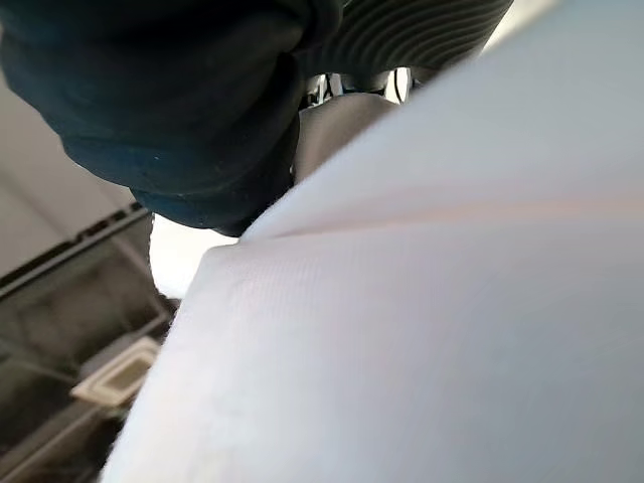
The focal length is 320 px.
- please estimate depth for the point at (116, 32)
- ~0.048 m
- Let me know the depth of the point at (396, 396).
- ~0.064 m
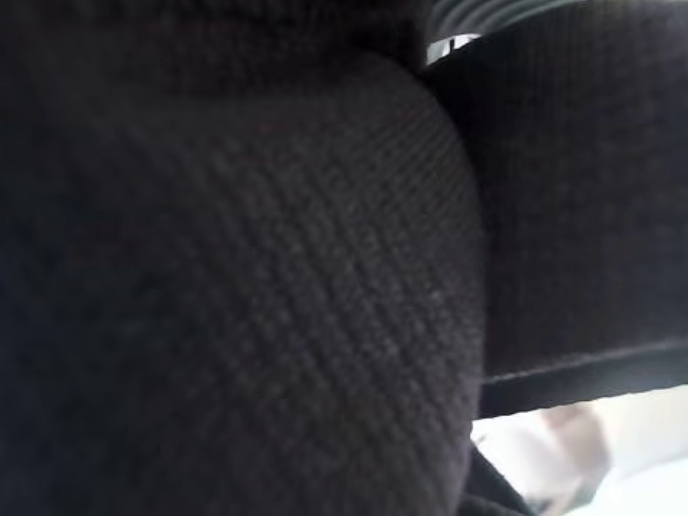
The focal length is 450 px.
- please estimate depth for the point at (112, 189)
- ~0.043 m
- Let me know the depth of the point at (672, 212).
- ~0.069 m
